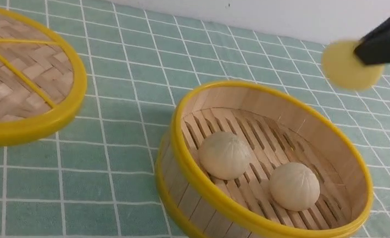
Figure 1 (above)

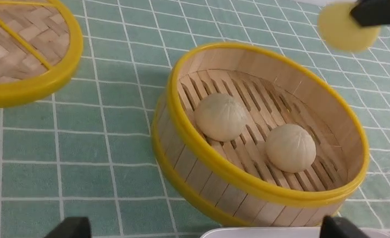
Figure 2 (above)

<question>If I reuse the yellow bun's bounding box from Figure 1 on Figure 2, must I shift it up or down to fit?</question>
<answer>Up</answer>
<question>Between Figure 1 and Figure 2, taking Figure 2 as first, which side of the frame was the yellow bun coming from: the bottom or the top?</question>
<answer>The top</answer>
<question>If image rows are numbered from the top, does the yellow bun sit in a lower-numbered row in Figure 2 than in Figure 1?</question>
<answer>Yes</answer>
